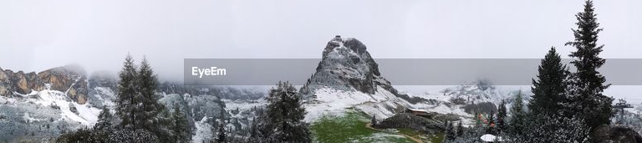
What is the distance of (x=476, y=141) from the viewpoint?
75.6m

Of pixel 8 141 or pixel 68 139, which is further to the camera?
pixel 68 139

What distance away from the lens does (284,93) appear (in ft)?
209

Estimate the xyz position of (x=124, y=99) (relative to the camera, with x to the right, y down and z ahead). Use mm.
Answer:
(-22553, 3170, 59715)

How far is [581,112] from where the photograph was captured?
42292 millimetres

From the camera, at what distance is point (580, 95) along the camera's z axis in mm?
42326

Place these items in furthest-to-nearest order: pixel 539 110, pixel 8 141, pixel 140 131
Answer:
pixel 539 110, pixel 140 131, pixel 8 141

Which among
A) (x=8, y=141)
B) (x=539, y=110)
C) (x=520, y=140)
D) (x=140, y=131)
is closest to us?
(x=8, y=141)

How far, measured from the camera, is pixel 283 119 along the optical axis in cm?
6372

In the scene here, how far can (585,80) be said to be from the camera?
1702 inches

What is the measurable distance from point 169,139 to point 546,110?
42953 mm

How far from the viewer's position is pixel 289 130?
6359 cm

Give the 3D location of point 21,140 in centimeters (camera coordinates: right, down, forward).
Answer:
(-1833, 426, 3216)

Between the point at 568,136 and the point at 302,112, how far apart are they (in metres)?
35.8

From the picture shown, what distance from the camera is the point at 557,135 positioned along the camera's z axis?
36.8m

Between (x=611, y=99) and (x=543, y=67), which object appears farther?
(x=543, y=67)

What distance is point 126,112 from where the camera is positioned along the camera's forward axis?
193 ft

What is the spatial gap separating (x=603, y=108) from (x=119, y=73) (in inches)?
2057

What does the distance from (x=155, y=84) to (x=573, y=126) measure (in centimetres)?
4619

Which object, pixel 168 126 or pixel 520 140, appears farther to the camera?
pixel 168 126

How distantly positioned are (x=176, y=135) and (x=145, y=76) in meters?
14.8

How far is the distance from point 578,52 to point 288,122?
3394 centimetres

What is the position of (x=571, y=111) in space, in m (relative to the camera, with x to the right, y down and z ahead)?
(21.57, 3.45, 42.91)
